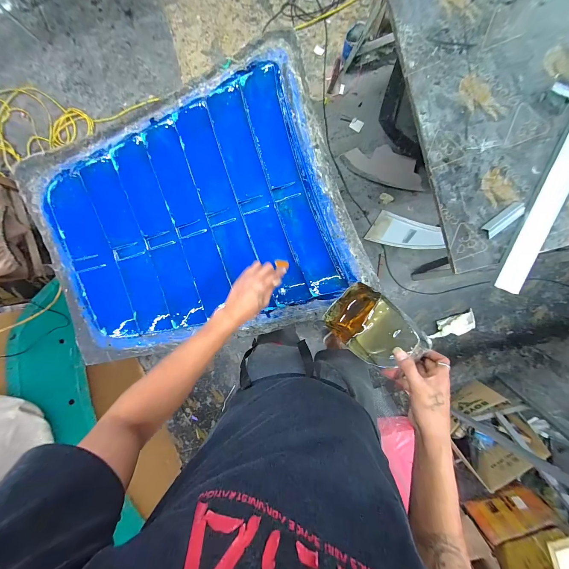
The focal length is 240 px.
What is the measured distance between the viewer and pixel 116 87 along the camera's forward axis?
4.534 feet

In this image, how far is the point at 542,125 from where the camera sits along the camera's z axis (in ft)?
1.624

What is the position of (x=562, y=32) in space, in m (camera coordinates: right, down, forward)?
(0.567, -0.513, 0.488)

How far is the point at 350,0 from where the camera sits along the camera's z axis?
1.259 m

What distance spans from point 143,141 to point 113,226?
23.3 centimetres

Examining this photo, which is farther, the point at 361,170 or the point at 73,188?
the point at 361,170

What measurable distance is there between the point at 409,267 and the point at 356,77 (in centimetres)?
108.4

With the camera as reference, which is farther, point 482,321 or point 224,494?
point 482,321

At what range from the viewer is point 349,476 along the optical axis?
0.842 ft

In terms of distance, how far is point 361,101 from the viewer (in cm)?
132.9

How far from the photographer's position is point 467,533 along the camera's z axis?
1.238 m

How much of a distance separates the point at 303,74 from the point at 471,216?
0.508 meters

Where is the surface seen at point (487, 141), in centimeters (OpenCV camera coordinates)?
(42.1, -29.8, 49.8)

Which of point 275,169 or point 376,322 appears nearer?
point 376,322

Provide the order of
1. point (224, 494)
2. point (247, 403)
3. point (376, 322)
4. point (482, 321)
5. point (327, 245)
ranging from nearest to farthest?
point (224, 494) → point (247, 403) → point (376, 322) → point (327, 245) → point (482, 321)

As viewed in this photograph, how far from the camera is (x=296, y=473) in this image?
23.6 centimetres

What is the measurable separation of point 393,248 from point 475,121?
0.879 m

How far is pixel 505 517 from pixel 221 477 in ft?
6.185

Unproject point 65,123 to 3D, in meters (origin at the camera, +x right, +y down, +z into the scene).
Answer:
(-1.274, -0.938, 1.397)

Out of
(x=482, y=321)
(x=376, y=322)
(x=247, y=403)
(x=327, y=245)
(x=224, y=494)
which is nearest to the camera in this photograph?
(x=224, y=494)

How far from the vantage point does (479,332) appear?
1329 millimetres

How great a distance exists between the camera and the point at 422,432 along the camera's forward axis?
348mm

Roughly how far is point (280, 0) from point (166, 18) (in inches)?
25.48
